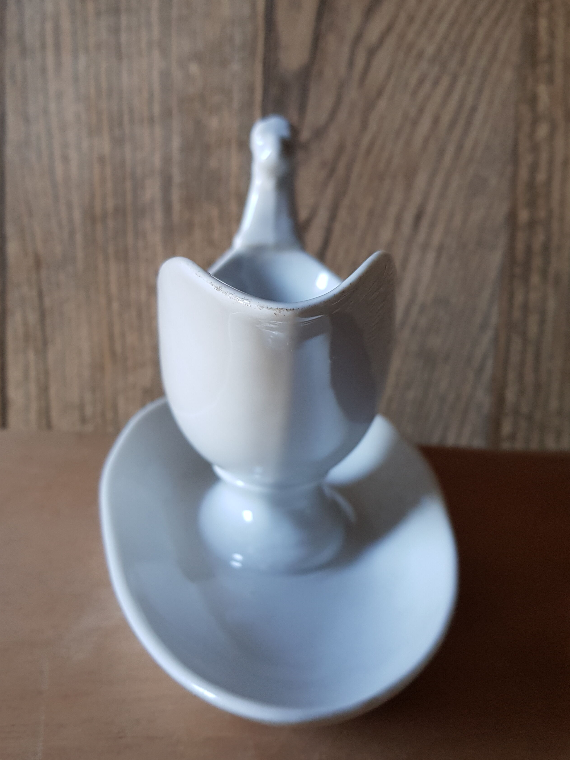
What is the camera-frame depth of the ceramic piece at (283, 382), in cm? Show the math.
Edges: (256, 121), (383, 700)
Actual size across the line of sight ~ 24.0 cm
Apparent size = sqrt((383 - 256)**2 + (700 - 121)**2) = 593 px
Focal length ~ 690 px
Distance = focal length * actual size / apparent size = 690 * 24.0 / 593 = 27.9 cm
